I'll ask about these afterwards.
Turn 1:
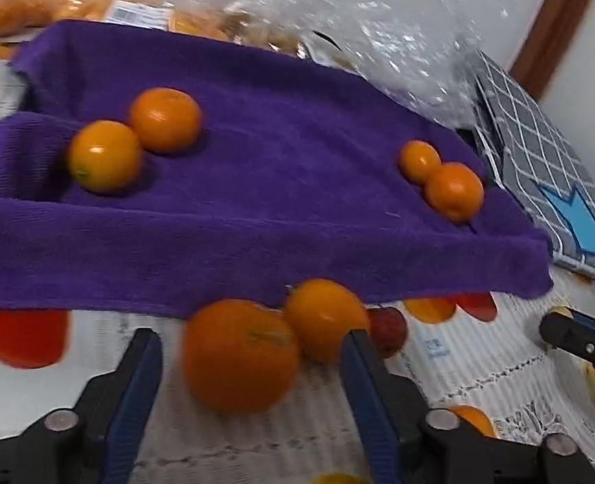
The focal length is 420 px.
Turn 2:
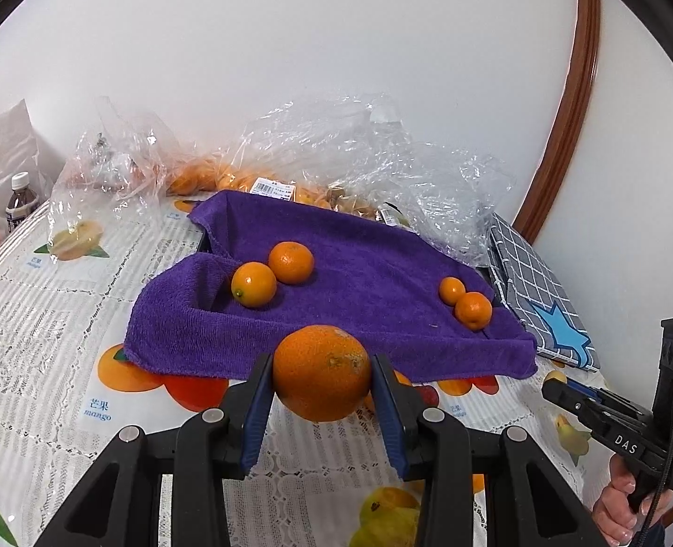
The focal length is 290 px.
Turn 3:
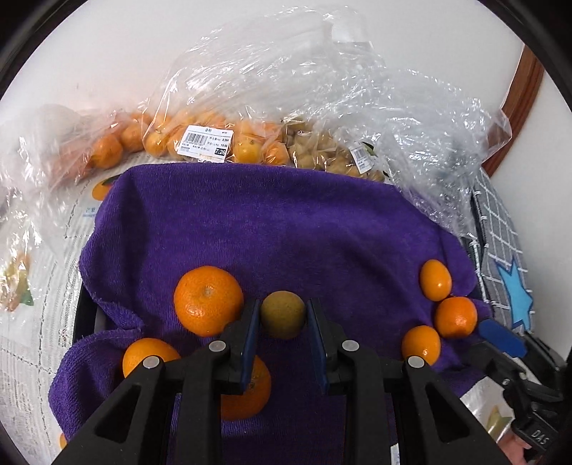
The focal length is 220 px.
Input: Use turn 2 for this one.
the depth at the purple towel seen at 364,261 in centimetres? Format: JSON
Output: {"estimate_cm": 34.0}
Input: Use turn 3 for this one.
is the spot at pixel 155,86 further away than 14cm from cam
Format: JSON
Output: {"estimate": true}
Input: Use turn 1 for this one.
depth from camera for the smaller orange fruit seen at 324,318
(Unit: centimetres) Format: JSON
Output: {"estimate_cm": 16.0}
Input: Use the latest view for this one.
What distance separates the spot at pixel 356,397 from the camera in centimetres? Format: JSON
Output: {"estimate_cm": 5.3}
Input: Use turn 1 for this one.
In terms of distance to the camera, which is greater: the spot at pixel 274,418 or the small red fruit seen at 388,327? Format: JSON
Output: {"estimate": "small red fruit seen at 388,327"}
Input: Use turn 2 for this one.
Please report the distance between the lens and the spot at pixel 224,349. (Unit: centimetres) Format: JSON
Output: {"estimate_cm": 15.2}
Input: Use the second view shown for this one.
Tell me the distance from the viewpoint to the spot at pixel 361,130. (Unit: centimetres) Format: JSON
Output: {"estimate_cm": 43.4}
